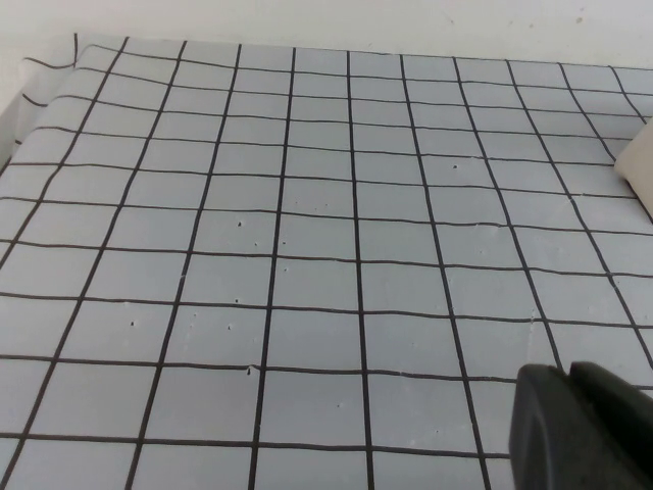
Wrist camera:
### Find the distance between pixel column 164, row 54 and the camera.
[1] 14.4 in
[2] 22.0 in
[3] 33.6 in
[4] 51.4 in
2

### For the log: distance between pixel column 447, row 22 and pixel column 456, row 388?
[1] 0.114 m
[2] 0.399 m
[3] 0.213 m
2

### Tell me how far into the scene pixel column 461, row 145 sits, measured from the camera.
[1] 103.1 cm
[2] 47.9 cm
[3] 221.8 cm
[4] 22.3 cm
2

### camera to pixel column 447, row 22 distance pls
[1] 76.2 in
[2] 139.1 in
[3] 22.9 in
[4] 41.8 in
3

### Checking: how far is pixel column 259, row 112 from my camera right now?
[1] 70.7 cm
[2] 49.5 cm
2

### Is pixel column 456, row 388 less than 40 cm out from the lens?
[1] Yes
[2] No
1

